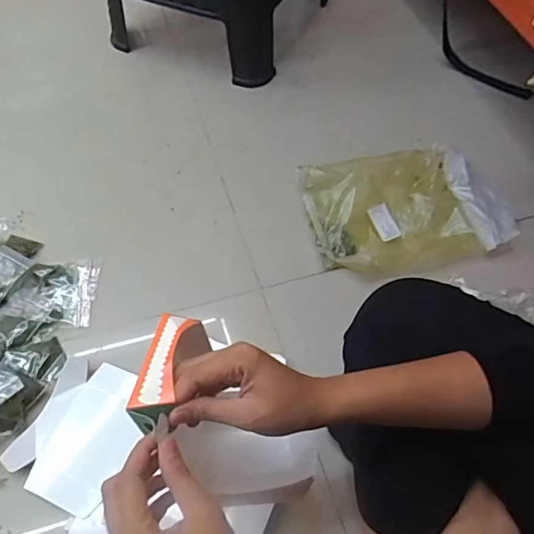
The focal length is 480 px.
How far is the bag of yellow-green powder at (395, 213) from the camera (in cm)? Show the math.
Edge pixels: (313, 241), (507, 208)
Actual size: about 30.1 cm
Apparent size = sqrt((507 - 313)^2 + (241 - 208)^2) = 197 px
Depth = focal length * actual size / apparent size = 480 * 30.1 / 197 = 73.3 cm
